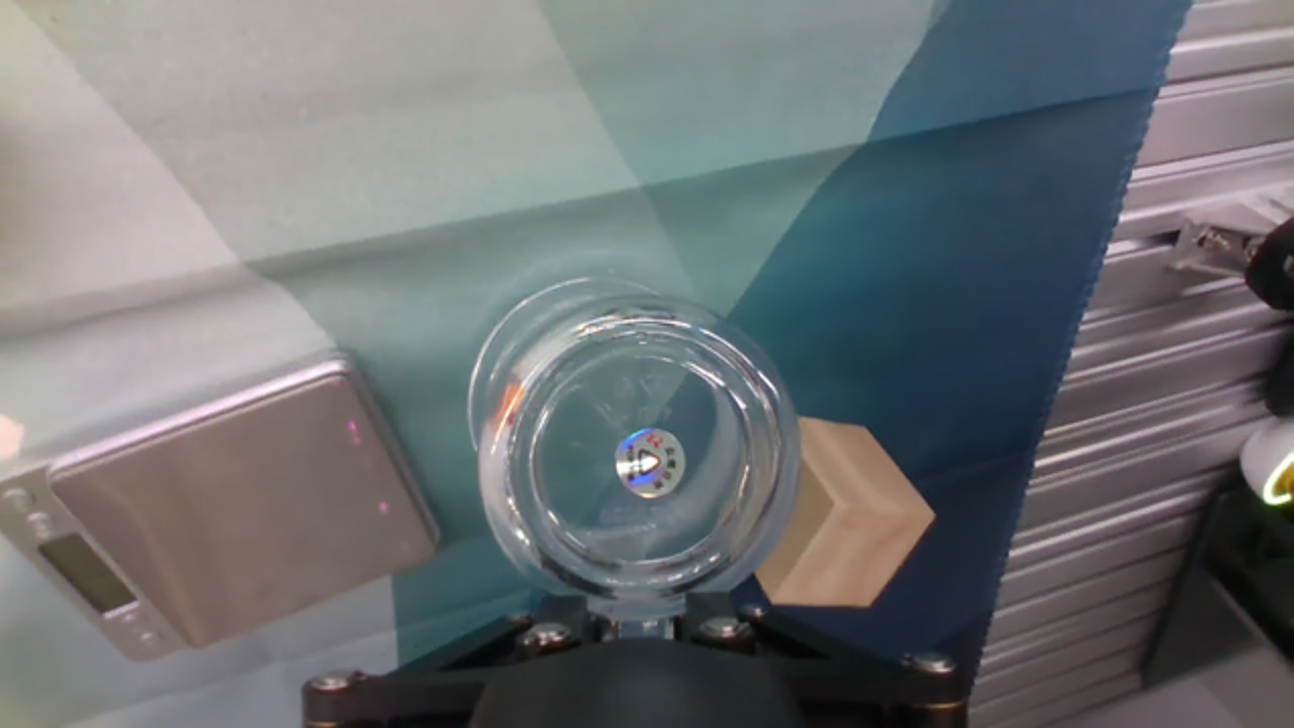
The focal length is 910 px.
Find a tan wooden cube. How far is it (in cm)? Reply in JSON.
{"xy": [860, 518], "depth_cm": 38.7}
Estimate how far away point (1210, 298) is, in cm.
48.7
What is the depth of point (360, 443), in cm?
33.2
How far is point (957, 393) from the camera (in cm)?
45.8
